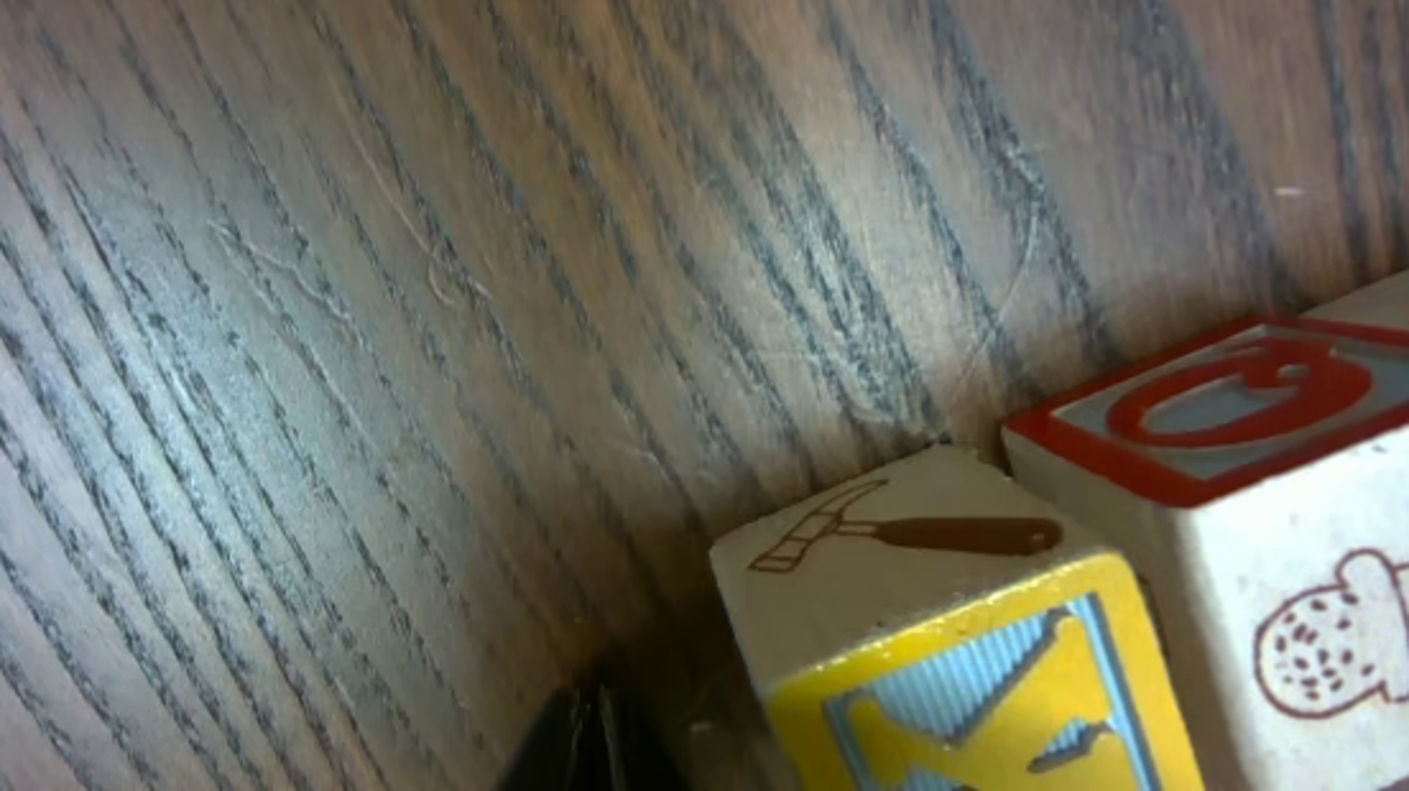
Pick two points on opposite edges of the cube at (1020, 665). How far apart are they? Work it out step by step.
Physical span ≈ 2.9 cm
Opposite edges: (788, 753), (1146, 618)
Span in pixels = √((1146 - 788)² + (753 - 618)²) = 383 px
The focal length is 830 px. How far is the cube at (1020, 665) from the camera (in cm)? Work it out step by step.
Depth = focal length × physical span / span in pixels = 830 × 2.9 / 383 = 6.3 cm
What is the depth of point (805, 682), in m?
0.065
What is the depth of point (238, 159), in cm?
8.5
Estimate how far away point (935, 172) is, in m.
0.084
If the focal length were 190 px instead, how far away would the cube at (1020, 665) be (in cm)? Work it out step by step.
Depth = focal length × physical span / span in pixels = 190 × 2.9 / 383 = 1.4 cm
